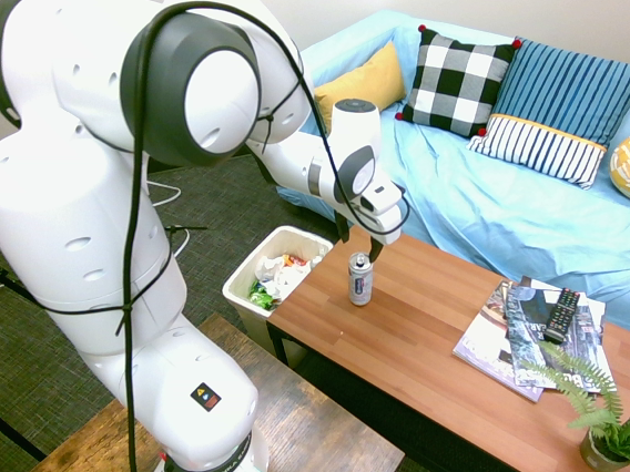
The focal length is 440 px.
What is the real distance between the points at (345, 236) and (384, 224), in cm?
19.3
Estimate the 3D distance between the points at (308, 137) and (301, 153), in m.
0.035
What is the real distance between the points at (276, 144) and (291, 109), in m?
0.054
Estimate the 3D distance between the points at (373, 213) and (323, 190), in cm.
14.3
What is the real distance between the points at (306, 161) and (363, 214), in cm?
19.9
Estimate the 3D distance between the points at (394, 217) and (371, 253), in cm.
13.6
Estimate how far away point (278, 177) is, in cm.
71.1
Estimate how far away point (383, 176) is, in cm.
80.2
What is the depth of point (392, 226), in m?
0.805
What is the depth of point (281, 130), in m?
0.474
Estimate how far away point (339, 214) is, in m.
0.926
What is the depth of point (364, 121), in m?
0.690
